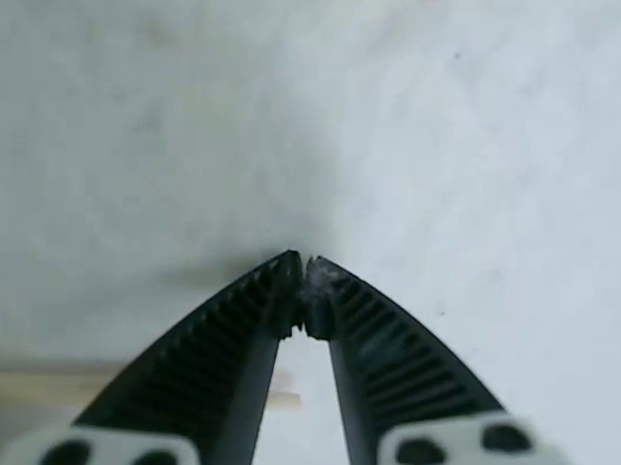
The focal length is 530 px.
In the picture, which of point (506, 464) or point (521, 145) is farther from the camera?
point (521, 145)

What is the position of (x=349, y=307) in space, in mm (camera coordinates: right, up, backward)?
(8, -16, -113)

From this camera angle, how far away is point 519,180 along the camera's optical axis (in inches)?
5.81

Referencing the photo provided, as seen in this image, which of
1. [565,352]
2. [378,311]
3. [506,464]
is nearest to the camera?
[506,464]

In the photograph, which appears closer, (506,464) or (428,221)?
(506,464)

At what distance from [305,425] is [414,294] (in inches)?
2.29

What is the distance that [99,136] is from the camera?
12.9 centimetres

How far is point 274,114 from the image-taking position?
133mm

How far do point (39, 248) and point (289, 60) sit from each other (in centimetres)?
7.7

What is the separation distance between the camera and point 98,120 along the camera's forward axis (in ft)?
0.42

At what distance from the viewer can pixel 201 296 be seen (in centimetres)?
14.6

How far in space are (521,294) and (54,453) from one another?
0.13 metres

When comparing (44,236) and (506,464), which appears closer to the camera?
(506,464)

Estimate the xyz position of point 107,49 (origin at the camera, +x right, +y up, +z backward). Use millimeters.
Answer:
(-46, 42, -123)

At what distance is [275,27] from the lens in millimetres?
127

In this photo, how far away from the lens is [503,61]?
13.7 cm

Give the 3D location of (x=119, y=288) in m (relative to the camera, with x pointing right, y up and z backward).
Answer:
(-0.049, -0.014, -0.142)

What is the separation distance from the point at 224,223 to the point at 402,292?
0.06 m

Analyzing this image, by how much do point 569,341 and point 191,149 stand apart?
0.428 feet

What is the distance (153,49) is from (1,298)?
0.07 metres

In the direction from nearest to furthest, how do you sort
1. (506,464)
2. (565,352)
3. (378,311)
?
(506,464) < (378,311) < (565,352)

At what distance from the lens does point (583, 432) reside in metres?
0.18

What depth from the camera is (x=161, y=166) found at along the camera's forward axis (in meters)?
0.13
